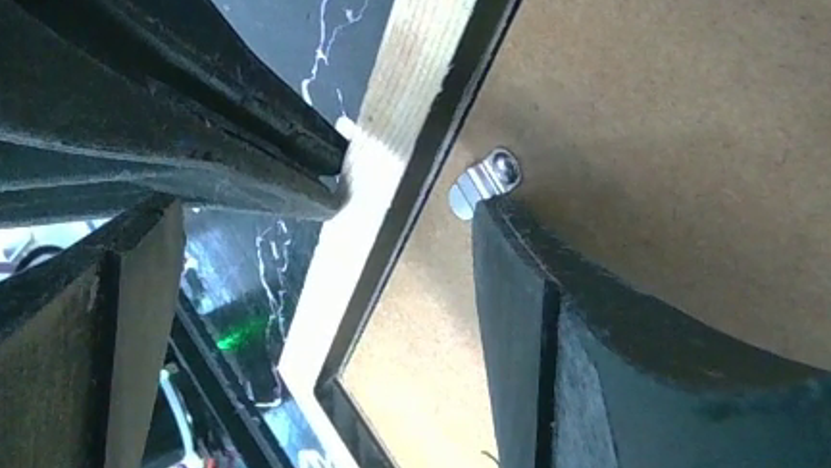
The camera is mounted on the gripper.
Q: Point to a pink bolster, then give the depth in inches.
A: I don't see the pink bolster anywhere in the frame.
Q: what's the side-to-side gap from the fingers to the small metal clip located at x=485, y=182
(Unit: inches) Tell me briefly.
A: 1.1 inches to the right, approximately.
